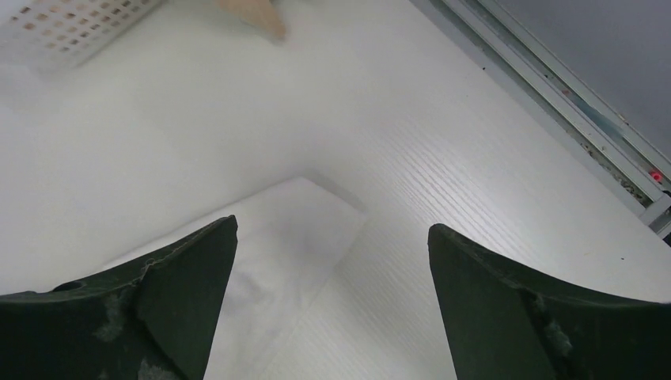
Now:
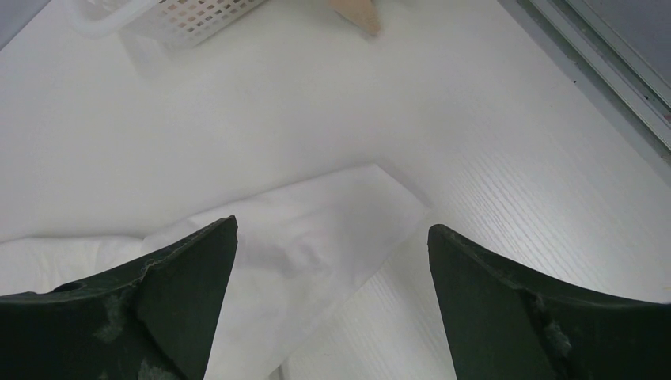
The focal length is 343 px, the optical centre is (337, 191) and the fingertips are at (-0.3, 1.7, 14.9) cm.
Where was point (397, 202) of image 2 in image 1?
[332, 213]
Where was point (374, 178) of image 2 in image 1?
[304, 191]
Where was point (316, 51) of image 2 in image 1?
[220, 62]
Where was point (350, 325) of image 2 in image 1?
[304, 350]
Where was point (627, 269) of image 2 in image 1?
[554, 246]
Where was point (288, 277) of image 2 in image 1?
[229, 313]
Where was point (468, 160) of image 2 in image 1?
[397, 159]
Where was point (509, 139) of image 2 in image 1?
[433, 133]
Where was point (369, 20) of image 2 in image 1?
[273, 24]
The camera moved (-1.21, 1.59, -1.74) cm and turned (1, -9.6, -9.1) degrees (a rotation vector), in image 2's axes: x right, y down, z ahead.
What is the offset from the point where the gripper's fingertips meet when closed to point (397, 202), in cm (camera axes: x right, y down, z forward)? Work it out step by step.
Same point in image 1: (332, 213)
Lens distortion: small
Without the rotation = (332, 213) rotated by (-1, 9.6, 9.1) degrees = (386, 223)
Parallax in y = 223 - 202 = 21 px
Pixels from centre = 223 - 191 = 32 px
Depth = (focal length × move down - pixels from centre × move ahead) / parallax = (343 × 1.59 - 32 × (-1.74)) / 21 = (545.37 - (-55.68)) / 21 = 601.05 / 21 = 28.6 cm
Right of the camera = (x - centre x) × depth / focal length = (397 - 337) × 28.6 / 343 = 5.0 cm
Down from the camera = (y - centre y) × depth / focal length = (202 - 191) × 28.6 / 343 = 0.9 cm
Offset = (right, down, depth) - fingertips = (5.0, 0.9, 28.6) - (-0.3, 1.7, 14.9) = (5.3, -0.8, 13.7) cm
Between the fingers? no
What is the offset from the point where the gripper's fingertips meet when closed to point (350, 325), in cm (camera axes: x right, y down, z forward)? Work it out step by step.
Same point in image 1: (304, 350)
Lens distortion: small
Without the rotation = (304, 350) rotated by (-1, 9.6, 9.1) degrees = (336, 353)
Parallax in y = 353 - 325 = 28 px
Pixels from centre = 353 - 191 = 162 px
Depth = (focal length × move down - pixels from centre × move ahead) / parallax = (343 × 1.59 - 162 × (-1.74)) / 28 = (545.37 - (-281.88)) / 28 = 827.25 / 28 = 29.5 cm
Right of the camera = (x - centre x) × depth / focal length = (350 - 337) × 29.5 / 343 = 1.1 cm
Down from the camera = (y - centre y) × depth / focal length = (325 - 191) × 29.5 / 343 = 11.5 cm
Offset = (right, down, depth) - fingertips = (1.1, 11.5, 29.5) - (-0.3, 1.7, 14.9) = (1.4, 9.8, 14.6) cm
Between the fingers? no
